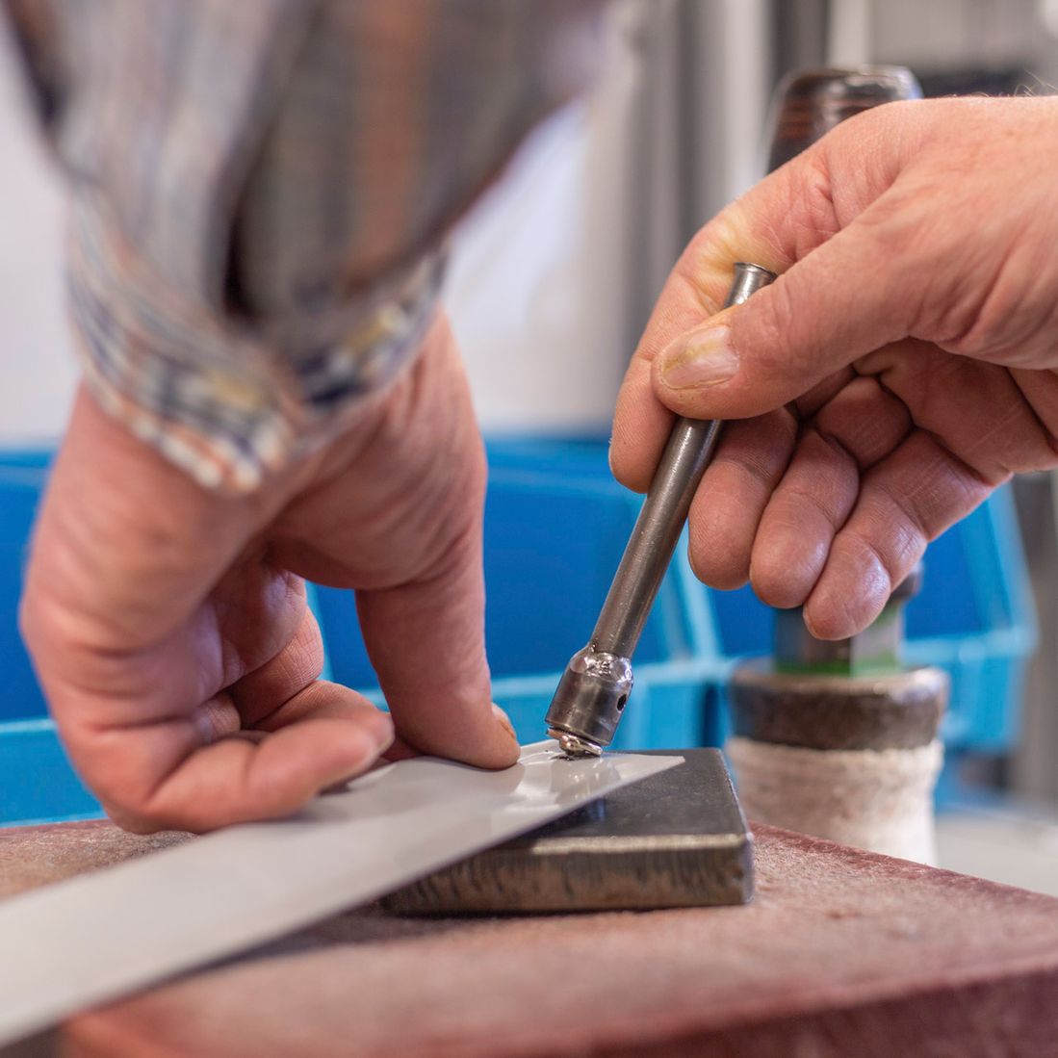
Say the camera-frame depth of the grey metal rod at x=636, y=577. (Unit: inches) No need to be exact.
18in.
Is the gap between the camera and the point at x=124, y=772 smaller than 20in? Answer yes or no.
Yes.
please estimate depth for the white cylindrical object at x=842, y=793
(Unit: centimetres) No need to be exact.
51cm.
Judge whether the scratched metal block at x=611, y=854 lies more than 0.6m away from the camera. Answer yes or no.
No.
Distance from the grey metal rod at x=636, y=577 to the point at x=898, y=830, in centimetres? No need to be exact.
12cm.
